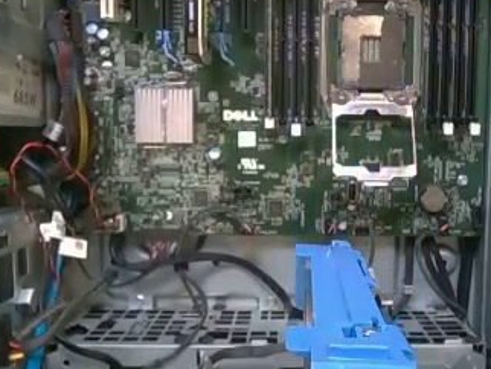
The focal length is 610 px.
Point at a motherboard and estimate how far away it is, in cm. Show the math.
Pixel: (281, 0)
Edge pixels: (83, 30), (487, 38)
Apparent size = √((487 - 83)² + (38 - 30)²) = 404 px
Physical size ≈ 30.9 cm
Distance = focal length × physical size / apparent size = 610 × 30.9 / 404 = 46.7 cm
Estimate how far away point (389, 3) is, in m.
0.46
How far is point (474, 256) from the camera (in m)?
0.50
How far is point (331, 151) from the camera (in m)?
0.47
